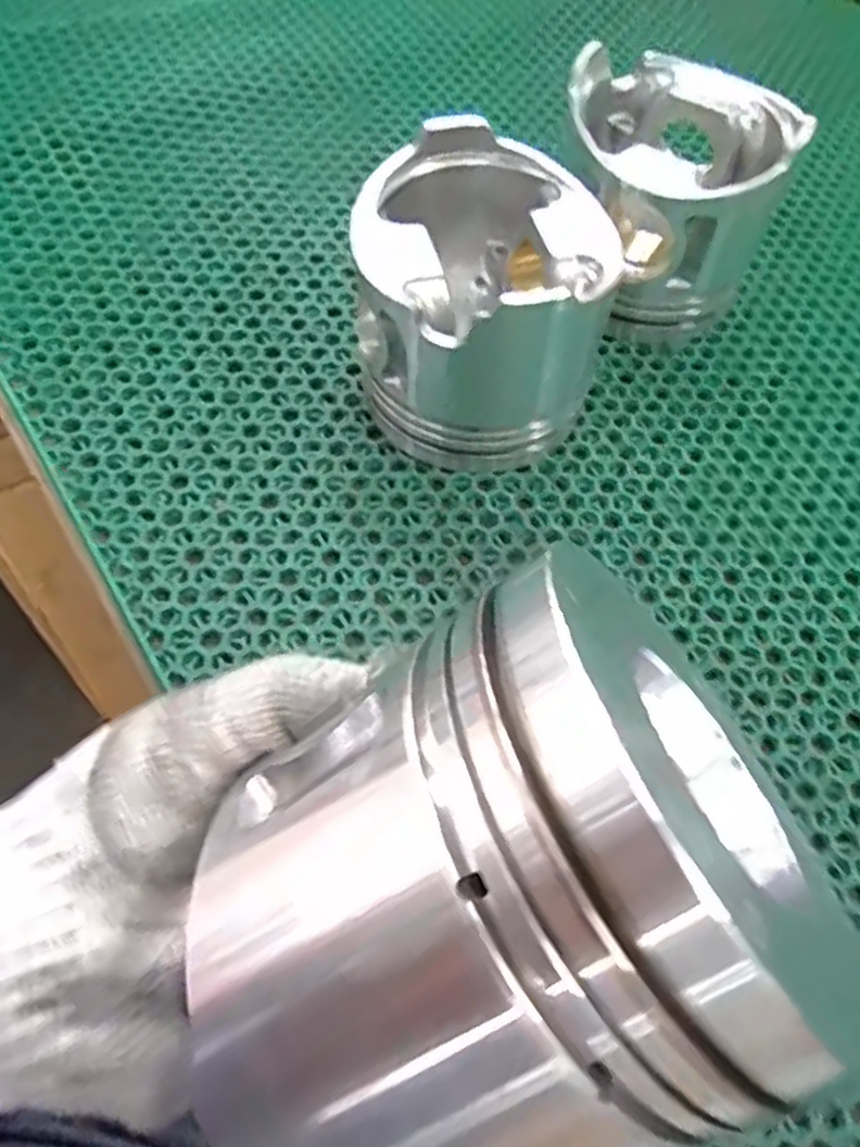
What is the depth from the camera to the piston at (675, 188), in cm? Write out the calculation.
Opposite edges: (675, 55), (675, 347)
Physical size across the view ≈ 15.2 cm
Size in the image = 347 − 55 = 292 px
Focal length ≈ 780 px
Distance = focal length × physical size / size in the image = 780 × 15.2 / 292 = 40.6 cm
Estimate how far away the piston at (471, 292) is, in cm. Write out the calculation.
Opposite edges: (480, 116), (480, 473)
Physical size across the view ≈ 16.4 cm
Size in the image = 473 − 116 = 357 px
Distance = focal length × physical size / size in the image = 780 × 16.4 / 357 = 35.8 cm
